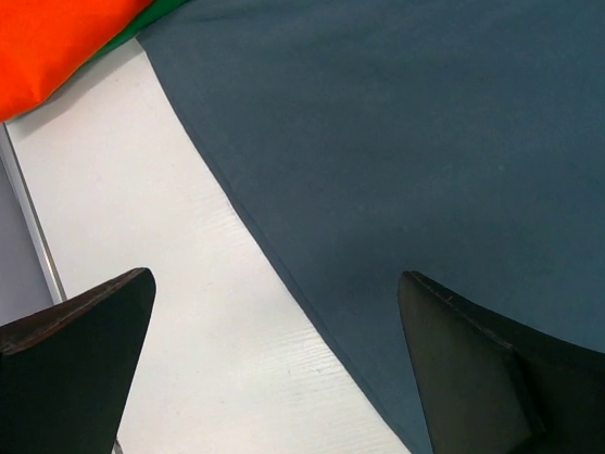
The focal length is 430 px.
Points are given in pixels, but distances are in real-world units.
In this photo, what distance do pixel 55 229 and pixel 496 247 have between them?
14.56 inches

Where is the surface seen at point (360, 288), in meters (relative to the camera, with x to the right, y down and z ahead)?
(0.044, 0.047, 0.327)

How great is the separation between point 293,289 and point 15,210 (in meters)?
0.30

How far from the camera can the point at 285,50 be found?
325 mm

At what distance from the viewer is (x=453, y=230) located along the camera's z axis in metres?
0.31

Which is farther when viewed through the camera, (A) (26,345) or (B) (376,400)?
(B) (376,400)

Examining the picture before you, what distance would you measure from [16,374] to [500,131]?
311 millimetres

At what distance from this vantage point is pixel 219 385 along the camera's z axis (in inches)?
14.00

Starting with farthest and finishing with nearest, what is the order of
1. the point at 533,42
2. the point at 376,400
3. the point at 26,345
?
the point at 376,400 → the point at 533,42 → the point at 26,345

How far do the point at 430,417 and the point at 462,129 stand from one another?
0.779 feet

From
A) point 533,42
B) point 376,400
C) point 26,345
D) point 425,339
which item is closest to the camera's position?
point 26,345

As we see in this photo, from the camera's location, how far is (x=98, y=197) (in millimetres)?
366

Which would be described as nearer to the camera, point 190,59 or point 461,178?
point 461,178

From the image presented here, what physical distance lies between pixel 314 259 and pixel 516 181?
156mm

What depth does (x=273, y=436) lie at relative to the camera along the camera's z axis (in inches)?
13.76

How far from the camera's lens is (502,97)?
300mm

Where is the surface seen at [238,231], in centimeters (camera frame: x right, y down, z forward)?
(-5.2, 0.4, 34.3)

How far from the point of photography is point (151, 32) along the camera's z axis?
34.4 centimetres

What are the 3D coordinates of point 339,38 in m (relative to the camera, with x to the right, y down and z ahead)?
(0.027, -0.141, 0.317)

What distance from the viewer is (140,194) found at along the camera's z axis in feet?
1.17

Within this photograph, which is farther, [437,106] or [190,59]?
[190,59]

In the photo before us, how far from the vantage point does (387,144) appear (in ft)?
1.04

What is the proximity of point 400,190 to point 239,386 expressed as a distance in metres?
0.21
